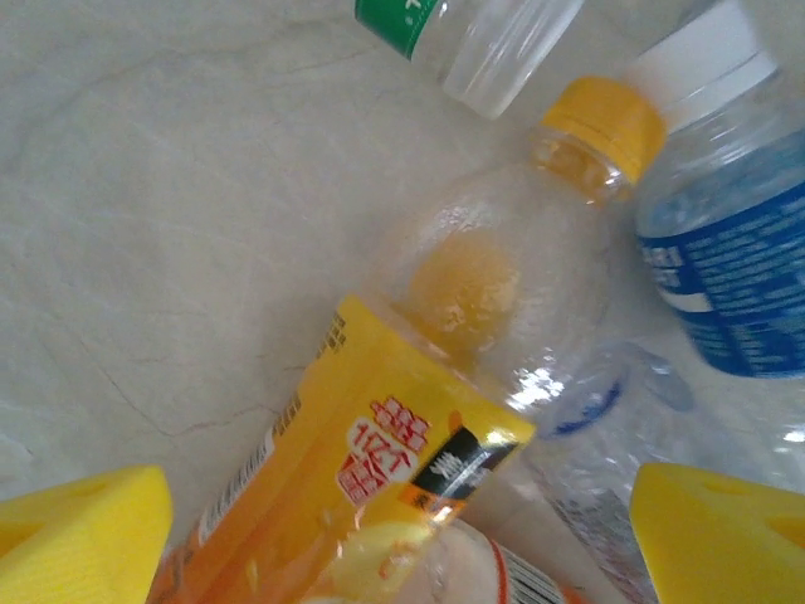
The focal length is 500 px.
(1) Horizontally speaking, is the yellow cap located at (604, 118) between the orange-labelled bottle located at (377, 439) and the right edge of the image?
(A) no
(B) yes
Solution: (B)
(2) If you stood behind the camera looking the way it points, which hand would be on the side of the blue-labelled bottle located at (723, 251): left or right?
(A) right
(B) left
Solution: (A)
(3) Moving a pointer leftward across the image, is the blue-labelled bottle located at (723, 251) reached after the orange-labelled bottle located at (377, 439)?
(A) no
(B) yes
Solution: (A)
